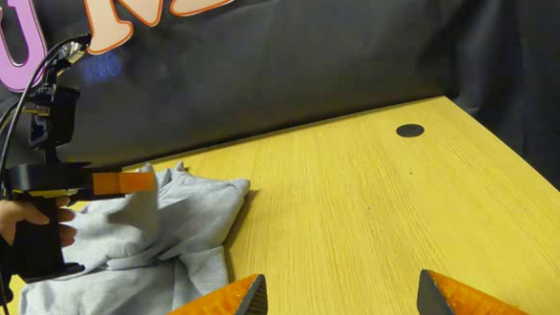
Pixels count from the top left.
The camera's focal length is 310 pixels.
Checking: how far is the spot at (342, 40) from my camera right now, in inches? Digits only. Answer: 23.2
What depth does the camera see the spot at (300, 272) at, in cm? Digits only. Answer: 33.4
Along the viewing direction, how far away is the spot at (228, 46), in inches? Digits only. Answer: 24.1
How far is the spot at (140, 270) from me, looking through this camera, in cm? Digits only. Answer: 39.4
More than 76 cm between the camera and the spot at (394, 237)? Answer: No.
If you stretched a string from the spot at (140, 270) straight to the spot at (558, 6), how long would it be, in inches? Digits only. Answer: 38.3
